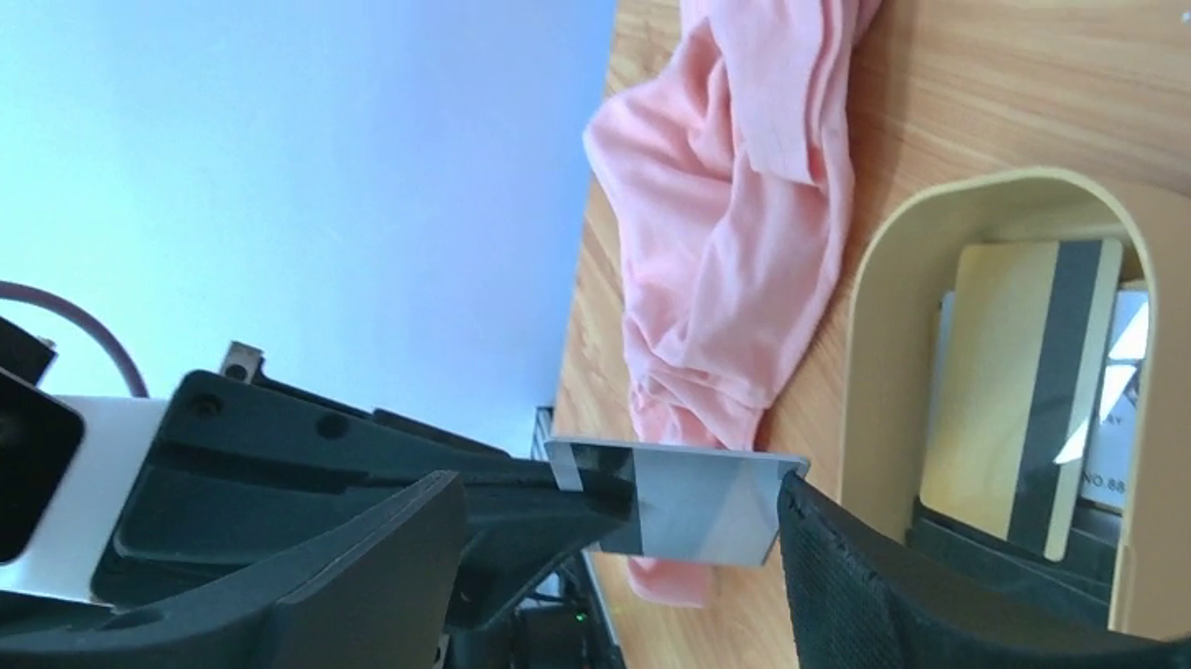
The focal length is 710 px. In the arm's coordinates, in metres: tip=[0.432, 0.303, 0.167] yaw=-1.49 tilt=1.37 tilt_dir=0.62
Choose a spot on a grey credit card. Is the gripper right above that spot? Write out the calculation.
Grey credit card: at (703, 516)
Going straight down, the gripper lands at: (1040, 483)
Error right in the picture ≈ -0.019 m
Error up in the picture ≈ -0.008 m
Picture right, in the arm's axes = (cos(yaw), sin(yaw)) = (cos(-1.49), sin(-1.49)) = (0.081, -0.997)
Picture up, in the arm's axes = (-sin(yaw), cos(yaw)) = (0.997, 0.081)
Move = error right * picture right + error up * picture up = -0.019 * (0.081, -0.997) + (-0.008) * (0.997, 0.081) = (-0.010, 0.018) m
New position = tip + move = (0.432, 0.303) + (-0.010, 0.018) = (0.422, 0.321) m
Length of the move = sqrt((-0.010)^2 + 0.018^2) = 0.021 m
Lined up (within 0.02 m)? 0.021 >= 0.02, so no
